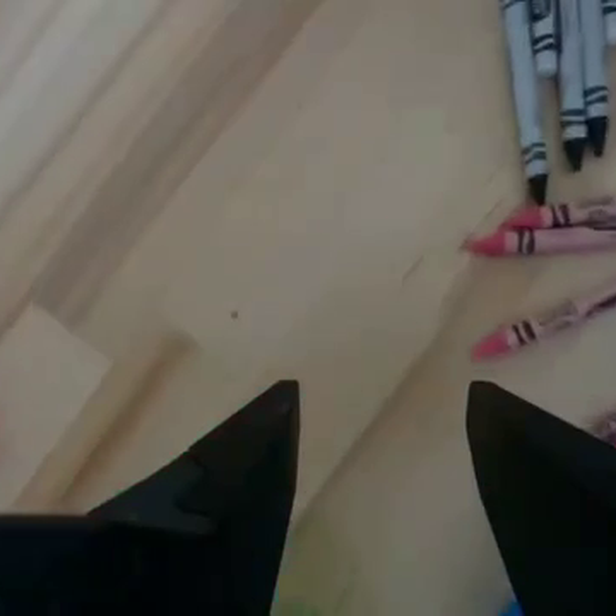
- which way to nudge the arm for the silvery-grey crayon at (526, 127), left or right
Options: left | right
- right
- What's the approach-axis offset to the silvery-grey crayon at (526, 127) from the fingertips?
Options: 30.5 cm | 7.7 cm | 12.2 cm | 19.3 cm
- 12.2 cm
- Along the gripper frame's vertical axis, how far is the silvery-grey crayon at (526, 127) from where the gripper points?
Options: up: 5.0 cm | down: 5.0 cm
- up: 5.0 cm
